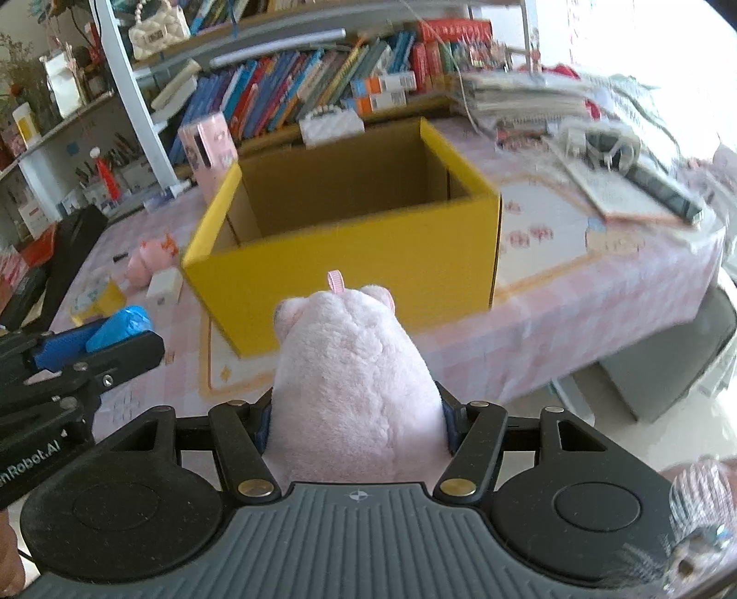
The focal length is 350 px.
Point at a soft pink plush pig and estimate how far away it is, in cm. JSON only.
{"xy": [355, 383], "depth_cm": 9.7}
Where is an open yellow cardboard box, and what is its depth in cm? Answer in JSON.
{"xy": [350, 249], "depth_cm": 23.9}
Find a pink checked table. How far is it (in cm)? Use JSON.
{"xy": [599, 295], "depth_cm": 29.9}
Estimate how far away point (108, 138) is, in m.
0.756
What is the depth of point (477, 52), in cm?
64.1
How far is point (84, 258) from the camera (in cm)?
59.0
